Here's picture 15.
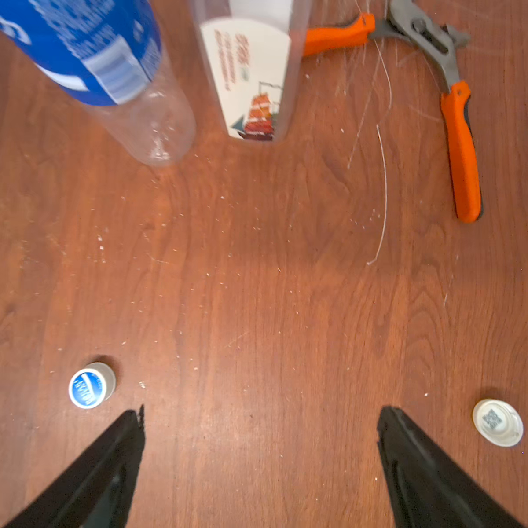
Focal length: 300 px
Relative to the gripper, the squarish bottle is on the left.
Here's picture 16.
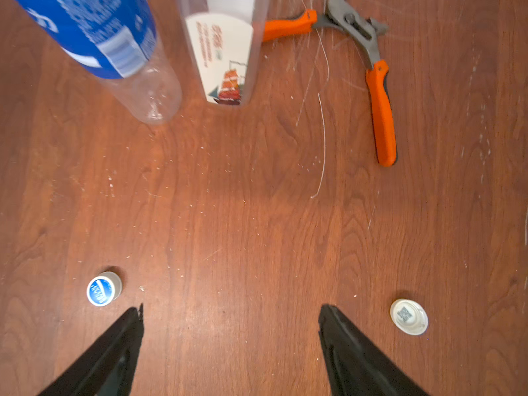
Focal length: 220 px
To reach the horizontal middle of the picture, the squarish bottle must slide right.
